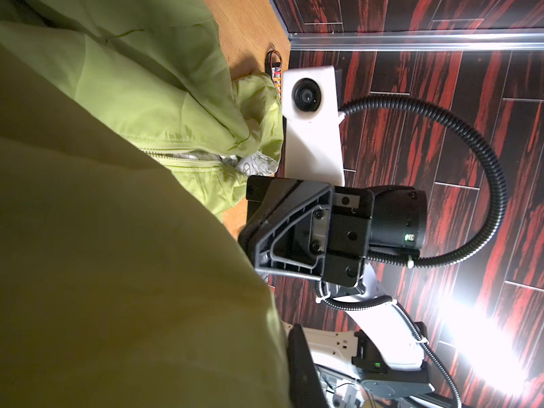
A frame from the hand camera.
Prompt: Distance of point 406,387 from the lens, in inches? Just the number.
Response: 14.5

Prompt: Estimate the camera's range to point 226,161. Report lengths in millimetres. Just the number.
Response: 418

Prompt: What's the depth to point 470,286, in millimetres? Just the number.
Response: 646

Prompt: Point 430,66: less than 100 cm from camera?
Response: yes

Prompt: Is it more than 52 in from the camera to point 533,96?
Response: no

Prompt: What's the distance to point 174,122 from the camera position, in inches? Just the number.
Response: 11.0

